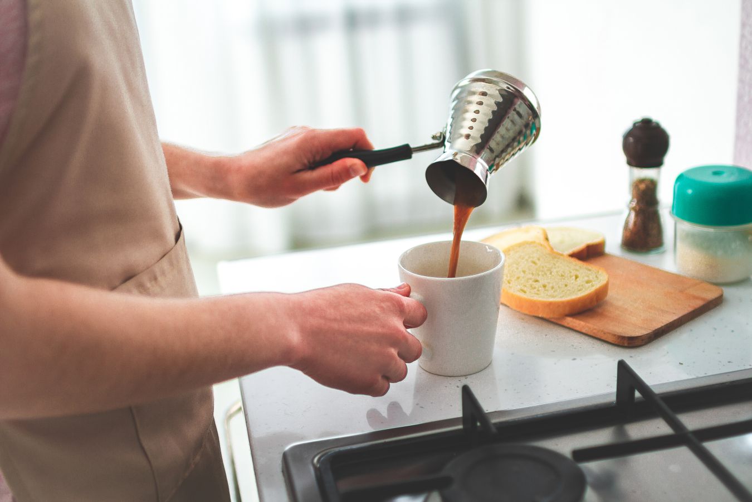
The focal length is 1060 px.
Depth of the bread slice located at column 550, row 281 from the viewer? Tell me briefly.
About 39.4 inches.
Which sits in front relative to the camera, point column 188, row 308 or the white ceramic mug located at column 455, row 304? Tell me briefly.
It's point column 188, row 308.
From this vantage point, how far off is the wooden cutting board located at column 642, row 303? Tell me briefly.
I'd estimate 38.3 inches.
